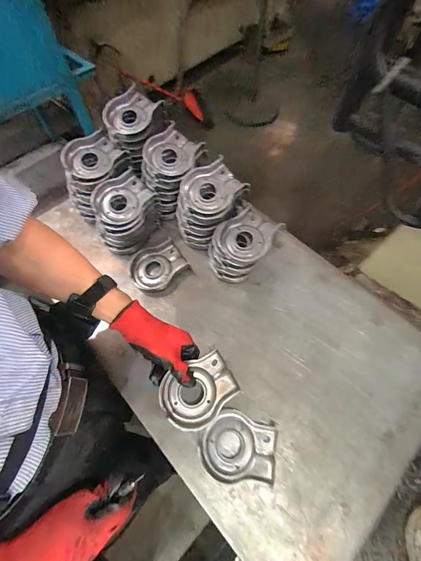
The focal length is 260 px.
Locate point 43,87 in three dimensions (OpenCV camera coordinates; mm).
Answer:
(-662, -764, 1036)

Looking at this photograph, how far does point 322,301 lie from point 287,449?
286mm

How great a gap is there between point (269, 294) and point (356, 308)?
17.8 centimetres

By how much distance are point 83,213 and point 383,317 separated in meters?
0.71

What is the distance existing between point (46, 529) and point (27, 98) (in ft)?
4.59

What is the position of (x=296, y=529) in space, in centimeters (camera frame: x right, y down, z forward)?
(12.7, 36.9, 38.7)

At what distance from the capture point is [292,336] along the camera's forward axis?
516 millimetres

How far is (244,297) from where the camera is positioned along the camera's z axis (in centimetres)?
55.6

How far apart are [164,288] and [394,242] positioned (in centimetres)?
46.7

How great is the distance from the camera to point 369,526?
386 millimetres

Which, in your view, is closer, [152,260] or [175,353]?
[175,353]

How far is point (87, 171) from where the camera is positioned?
1.811 feet

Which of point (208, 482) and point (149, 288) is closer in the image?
point (208, 482)

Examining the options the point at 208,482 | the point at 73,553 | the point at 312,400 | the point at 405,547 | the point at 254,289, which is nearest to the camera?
the point at 73,553

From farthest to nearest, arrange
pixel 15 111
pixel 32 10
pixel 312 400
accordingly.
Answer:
pixel 15 111 > pixel 32 10 > pixel 312 400

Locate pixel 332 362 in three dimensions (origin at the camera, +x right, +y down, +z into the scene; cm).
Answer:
(23.2, 15.6, 49.8)

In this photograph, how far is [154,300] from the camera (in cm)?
55.1

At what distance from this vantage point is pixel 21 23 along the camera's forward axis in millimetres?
875

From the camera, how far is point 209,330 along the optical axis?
0.53 meters

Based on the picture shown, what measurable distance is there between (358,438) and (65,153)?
773mm

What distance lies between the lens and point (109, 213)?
1.809 ft

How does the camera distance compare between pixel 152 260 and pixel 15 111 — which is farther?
pixel 15 111

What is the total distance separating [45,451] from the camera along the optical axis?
31.7 cm
